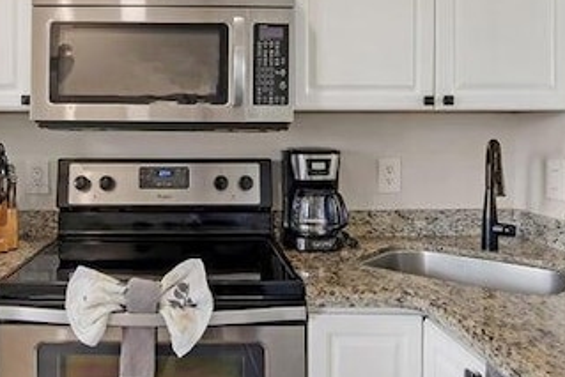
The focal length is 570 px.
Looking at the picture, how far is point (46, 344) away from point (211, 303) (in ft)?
1.45

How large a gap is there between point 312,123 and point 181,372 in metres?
1.07

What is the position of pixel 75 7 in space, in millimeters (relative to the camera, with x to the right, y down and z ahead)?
(-640, -558, 1658)

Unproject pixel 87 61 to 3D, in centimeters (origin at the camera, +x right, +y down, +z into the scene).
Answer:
(-61, -40, 169)

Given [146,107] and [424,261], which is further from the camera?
[424,261]

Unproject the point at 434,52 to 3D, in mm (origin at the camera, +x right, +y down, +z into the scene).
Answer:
(490, -455, 1958)

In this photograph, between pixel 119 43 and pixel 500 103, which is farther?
pixel 500 103

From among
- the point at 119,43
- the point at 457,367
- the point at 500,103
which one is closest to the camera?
the point at 457,367

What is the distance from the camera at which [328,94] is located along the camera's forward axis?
193 cm

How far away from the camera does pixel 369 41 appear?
6.31 feet

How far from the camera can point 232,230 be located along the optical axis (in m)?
2.05

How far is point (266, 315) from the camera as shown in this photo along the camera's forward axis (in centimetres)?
153

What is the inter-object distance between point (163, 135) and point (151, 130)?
126 mm

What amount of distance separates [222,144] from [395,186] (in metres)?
0.68

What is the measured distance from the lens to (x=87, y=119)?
1700 mm

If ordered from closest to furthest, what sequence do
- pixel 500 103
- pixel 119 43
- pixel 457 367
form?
pixel 457 367 → pixel 119 43 → pixel 500 103

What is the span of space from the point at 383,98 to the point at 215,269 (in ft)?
2.60

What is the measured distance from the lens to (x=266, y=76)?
1779mm

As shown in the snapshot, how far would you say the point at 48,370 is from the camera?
1466 millimetres

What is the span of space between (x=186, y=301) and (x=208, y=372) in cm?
22

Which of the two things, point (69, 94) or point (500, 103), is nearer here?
point (69, 94)

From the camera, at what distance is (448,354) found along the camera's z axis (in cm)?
149

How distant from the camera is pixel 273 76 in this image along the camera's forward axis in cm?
178
